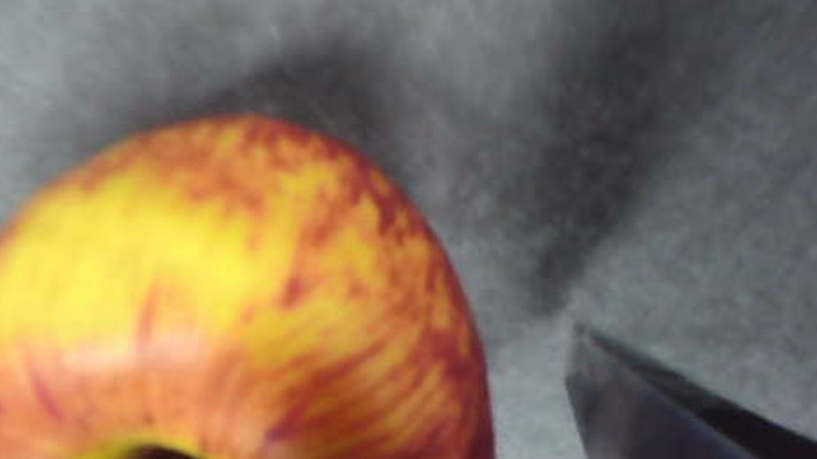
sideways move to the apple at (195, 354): 9 millimeters to the left
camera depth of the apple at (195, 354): 74 millimeters
